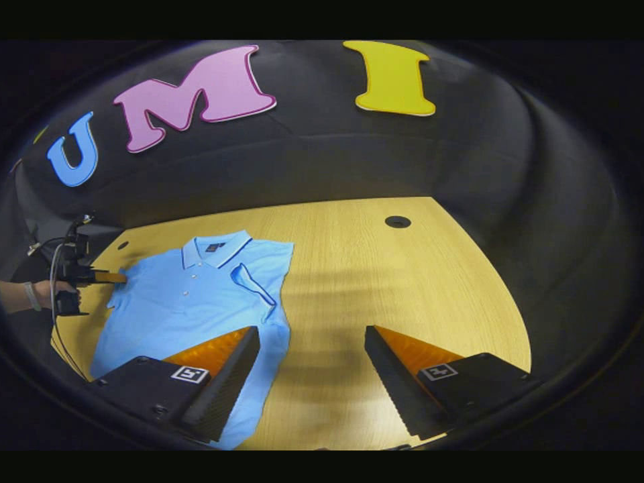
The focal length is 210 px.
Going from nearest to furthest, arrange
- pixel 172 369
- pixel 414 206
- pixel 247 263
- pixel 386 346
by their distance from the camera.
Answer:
pixel 172 369 < pixel 386 346 < pixel 247 263 < pixel 414 206

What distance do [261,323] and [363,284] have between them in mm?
170

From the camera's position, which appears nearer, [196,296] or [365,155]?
[196,296]

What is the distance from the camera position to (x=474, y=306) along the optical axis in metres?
0.25

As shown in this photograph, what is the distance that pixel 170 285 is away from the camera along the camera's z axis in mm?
326

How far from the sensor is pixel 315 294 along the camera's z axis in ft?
1.00

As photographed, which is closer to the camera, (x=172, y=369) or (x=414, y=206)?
(x=172, y=369)

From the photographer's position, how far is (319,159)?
1.430 ft

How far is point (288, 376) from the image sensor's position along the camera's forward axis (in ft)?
0.65

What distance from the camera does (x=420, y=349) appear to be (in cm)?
9.4

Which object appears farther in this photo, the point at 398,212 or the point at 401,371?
the point at 398,212

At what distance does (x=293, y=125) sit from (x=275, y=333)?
0.43 m

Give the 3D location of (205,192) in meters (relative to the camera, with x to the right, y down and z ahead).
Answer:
(-0.312, -0.161, 0.470)

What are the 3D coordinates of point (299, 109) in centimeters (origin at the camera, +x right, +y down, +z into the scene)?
(-3.8, -30.9, 31.7)

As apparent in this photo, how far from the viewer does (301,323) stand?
0.866ft

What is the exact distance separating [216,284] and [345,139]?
0.43 metres

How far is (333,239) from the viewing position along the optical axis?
40.8cm

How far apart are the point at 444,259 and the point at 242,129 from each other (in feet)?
1.67

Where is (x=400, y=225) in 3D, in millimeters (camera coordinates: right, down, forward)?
(176, -43, 433)

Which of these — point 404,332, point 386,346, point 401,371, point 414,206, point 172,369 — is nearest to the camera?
point 172,369

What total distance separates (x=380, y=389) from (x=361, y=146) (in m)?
0.51

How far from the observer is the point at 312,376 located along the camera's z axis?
19.6cm

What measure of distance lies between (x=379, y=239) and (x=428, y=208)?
220 millimetres
